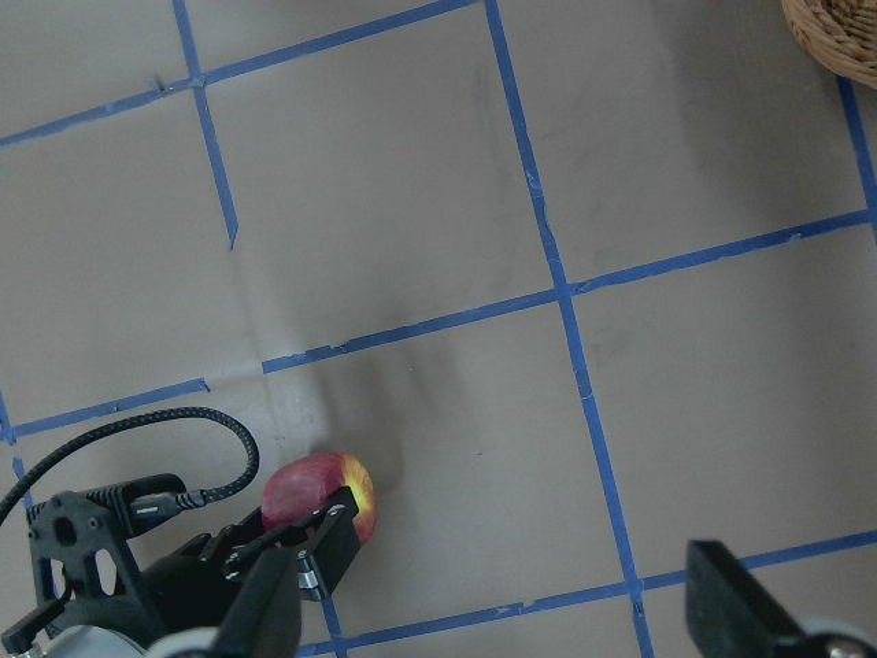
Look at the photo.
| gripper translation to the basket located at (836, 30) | Right: 24 centimeters / up: 22 centimeters / forward: 27 centimeters. |
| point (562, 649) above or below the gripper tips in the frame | Below. |
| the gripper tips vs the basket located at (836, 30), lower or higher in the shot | Lower. |
